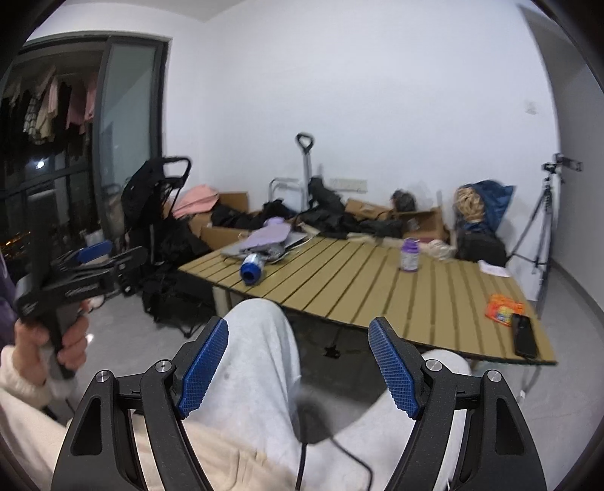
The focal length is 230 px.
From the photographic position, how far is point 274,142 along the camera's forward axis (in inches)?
62.01

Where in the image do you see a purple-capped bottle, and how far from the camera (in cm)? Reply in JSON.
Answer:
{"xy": [409, 255], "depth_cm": 66.7}

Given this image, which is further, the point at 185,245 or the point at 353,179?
the point at 353,179

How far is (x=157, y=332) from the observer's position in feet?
3.64

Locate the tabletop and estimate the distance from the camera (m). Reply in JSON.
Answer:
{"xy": [378, 280], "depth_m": 0.648}

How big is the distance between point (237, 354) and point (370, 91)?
153.4 cm

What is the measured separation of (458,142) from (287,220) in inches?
44.82

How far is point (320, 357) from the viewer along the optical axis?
700 mm

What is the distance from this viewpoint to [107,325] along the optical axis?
1104 millimetres

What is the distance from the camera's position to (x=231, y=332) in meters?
0.39

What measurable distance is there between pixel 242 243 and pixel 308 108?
1123 mm

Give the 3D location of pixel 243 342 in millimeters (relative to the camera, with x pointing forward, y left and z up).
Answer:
(368, 94, -147)

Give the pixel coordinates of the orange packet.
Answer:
(504, 308)

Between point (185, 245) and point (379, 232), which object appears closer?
point (379, 232)

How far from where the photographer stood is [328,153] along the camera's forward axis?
4.663 ft

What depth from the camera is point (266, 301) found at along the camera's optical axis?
49.4cm

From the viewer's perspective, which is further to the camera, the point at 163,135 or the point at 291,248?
the point at 163,135

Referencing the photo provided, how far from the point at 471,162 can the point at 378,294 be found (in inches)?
43.56

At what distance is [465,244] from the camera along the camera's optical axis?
755 mm

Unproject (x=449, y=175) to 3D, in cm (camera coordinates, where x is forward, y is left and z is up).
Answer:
(109.4, -88.0, 47.0)
